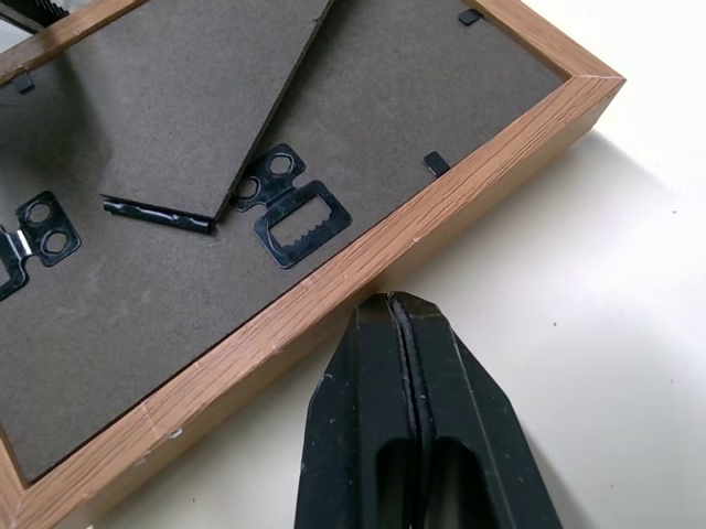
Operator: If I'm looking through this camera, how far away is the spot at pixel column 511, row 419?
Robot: 6.1 cm
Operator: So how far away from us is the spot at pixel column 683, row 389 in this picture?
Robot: 10.0 cm
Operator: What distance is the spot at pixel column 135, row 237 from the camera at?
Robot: 10.4 cm
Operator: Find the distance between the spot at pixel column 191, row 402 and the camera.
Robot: 8.4 cm
